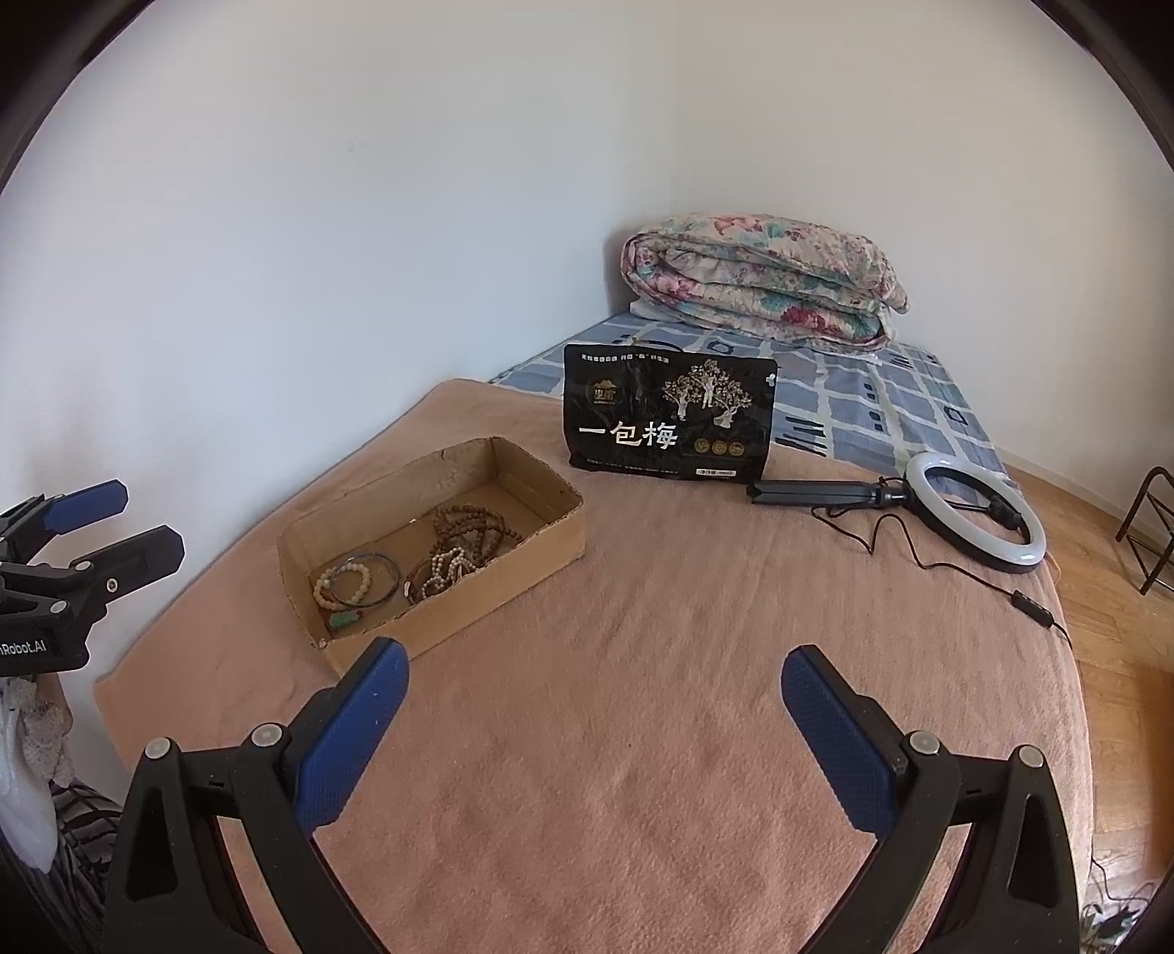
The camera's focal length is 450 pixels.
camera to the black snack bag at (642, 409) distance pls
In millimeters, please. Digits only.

494

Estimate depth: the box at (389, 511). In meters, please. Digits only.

0.439

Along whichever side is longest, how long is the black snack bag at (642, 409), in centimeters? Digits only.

23.4

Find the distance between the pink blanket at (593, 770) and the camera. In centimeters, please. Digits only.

26.3

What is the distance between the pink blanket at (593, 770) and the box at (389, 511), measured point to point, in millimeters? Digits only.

323

